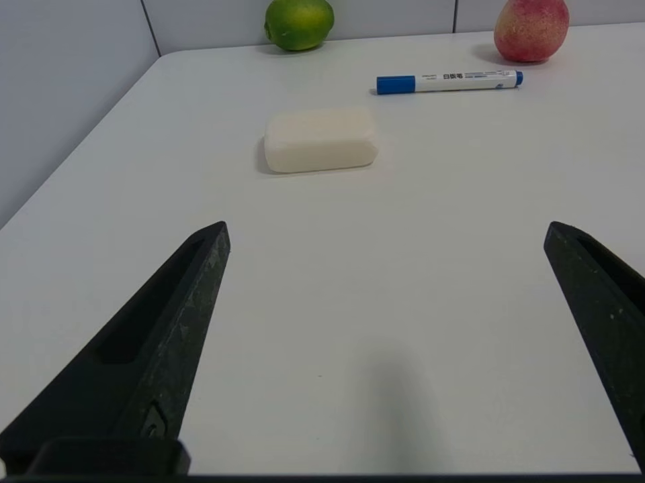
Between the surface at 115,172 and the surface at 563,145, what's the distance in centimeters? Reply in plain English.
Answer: From the surface at 115,172 to the surface at 563,145 it is 36.3 cm.
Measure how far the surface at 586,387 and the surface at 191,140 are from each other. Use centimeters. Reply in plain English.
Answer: The 3D distance between the surface at 586,387 and the surface at 191,140 comes to 35.4 cm.
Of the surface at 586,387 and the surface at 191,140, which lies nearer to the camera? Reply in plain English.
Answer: The nearer to the camera, of the surface at 586,387 and the surface at 191,140, is the surface at 586,387.
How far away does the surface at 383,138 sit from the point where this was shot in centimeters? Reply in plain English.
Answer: The distance between the lens and the surface at 383,138 is 36.6 cm.
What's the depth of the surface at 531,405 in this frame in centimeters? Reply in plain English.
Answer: The image puts the surface at 531,405 at a depth of 17.6 cm.
